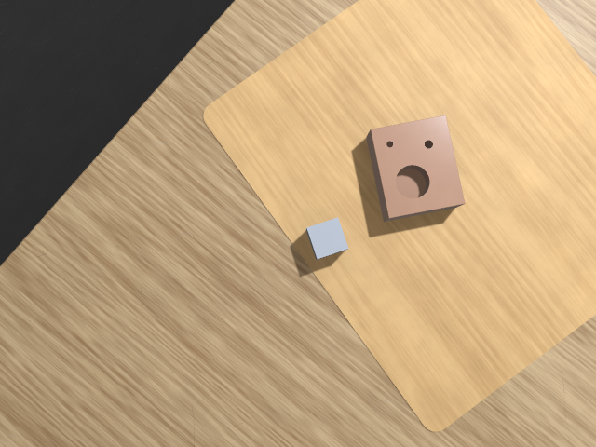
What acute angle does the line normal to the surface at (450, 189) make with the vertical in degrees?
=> 0
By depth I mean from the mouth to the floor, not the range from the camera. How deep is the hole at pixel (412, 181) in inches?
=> 0.8
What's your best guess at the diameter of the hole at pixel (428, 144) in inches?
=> 0.4
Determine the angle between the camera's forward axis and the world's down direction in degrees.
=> 5
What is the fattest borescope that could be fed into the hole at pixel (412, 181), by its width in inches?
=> 1.5
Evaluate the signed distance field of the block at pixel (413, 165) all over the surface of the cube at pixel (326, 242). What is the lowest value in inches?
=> 2.1
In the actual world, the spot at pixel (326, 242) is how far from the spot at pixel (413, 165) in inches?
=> 5.1
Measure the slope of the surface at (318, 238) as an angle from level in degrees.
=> 0
